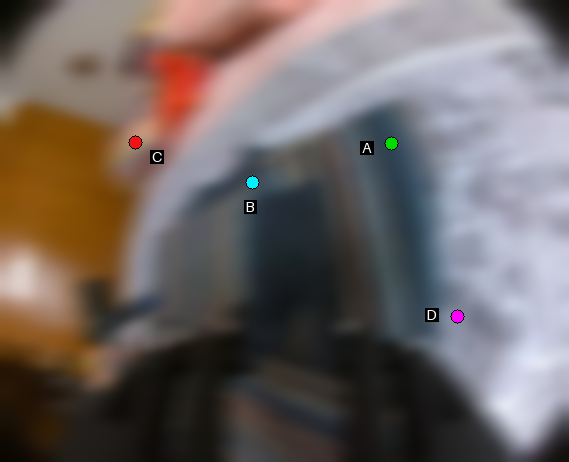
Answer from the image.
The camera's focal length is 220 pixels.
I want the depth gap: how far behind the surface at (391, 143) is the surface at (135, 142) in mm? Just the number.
409
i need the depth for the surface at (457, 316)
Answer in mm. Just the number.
85
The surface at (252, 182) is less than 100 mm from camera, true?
No.
